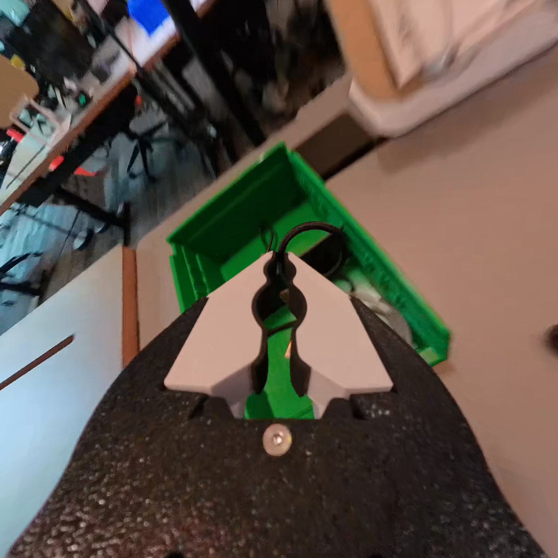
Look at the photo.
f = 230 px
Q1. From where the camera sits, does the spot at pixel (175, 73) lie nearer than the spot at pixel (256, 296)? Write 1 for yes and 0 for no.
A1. 0

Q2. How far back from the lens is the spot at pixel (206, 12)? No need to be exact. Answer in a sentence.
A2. It's about 105 cm away.

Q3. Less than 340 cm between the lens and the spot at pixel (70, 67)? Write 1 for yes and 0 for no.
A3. 1

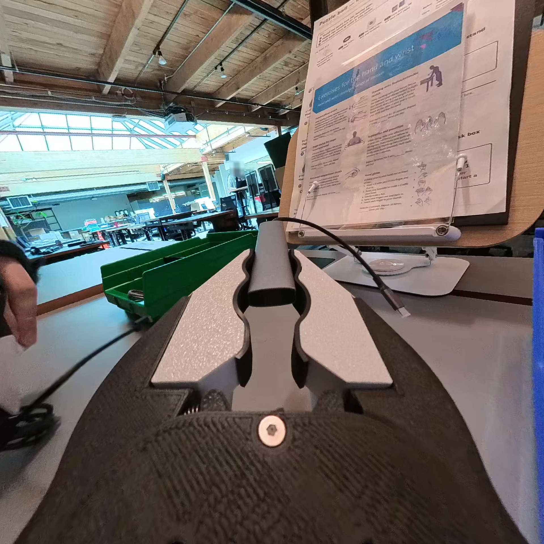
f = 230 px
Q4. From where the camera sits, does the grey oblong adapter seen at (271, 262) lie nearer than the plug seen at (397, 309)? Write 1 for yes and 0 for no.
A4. 1

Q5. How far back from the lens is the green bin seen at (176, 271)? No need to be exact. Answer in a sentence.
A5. It's about 38 cm away.

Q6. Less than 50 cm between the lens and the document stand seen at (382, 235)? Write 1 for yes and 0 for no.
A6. 1

